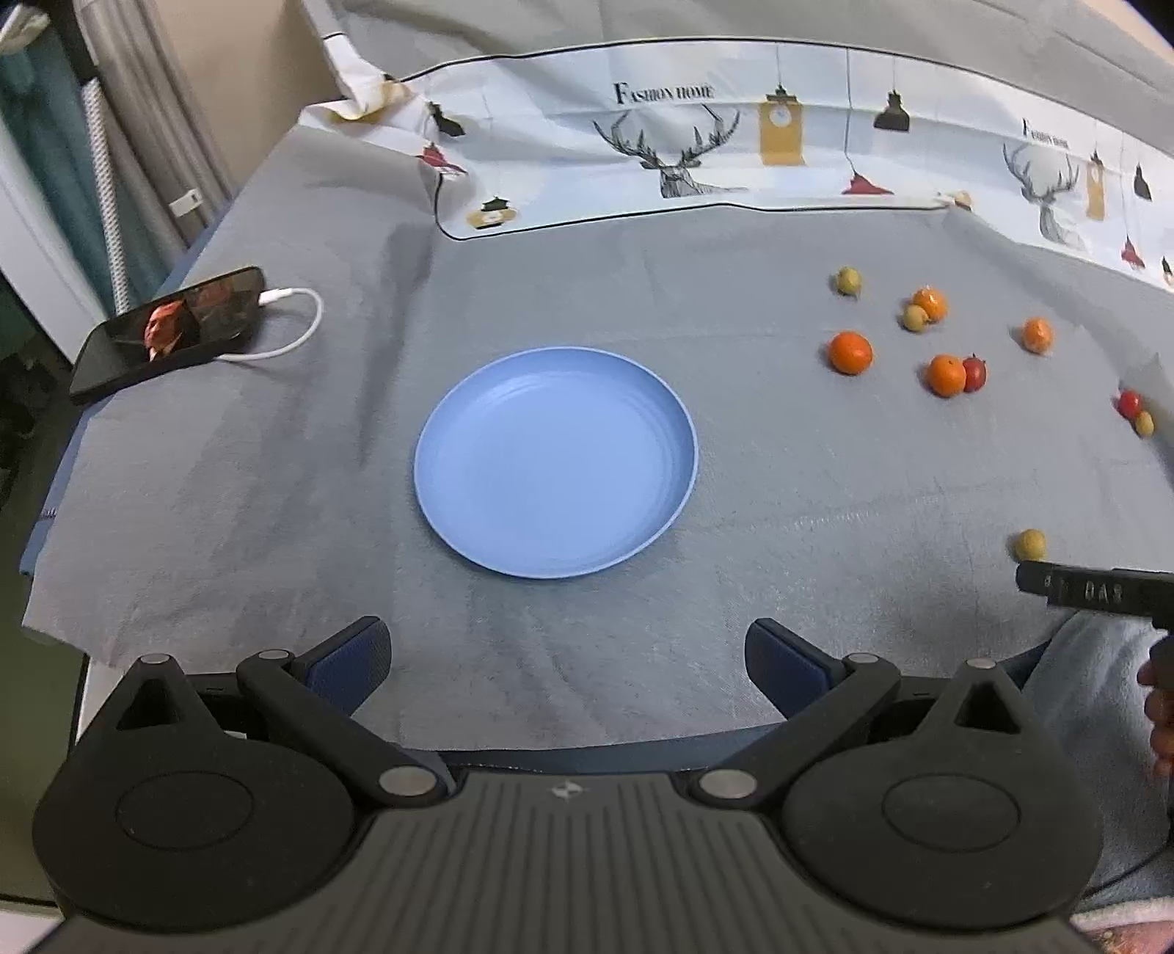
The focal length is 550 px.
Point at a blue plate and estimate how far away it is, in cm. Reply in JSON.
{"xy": [555, 461], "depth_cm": 38.9}
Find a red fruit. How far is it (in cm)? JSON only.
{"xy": [975, 372], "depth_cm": 38.3}
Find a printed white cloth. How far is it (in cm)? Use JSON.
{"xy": [734, 147], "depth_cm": 58.4}
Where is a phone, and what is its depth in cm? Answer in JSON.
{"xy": [170, 331], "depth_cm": 27.1}
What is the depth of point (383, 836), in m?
0.049
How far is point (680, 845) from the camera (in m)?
0.049
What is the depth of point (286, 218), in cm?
35.6
